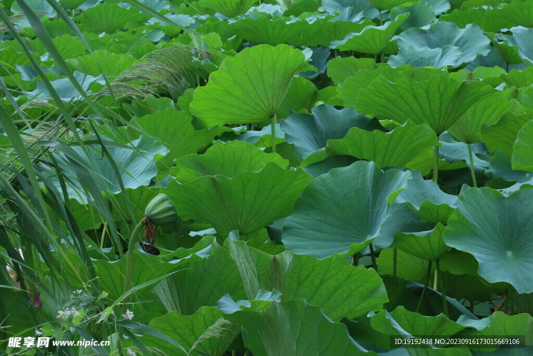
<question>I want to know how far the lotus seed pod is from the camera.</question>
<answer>2.4 m.</answer>
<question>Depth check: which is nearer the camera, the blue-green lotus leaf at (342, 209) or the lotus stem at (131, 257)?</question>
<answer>The lotus stem.</answer>
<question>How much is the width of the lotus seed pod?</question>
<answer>0.1 m.</answer>
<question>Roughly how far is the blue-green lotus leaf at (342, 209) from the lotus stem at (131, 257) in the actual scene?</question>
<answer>0.7 m.</answer>
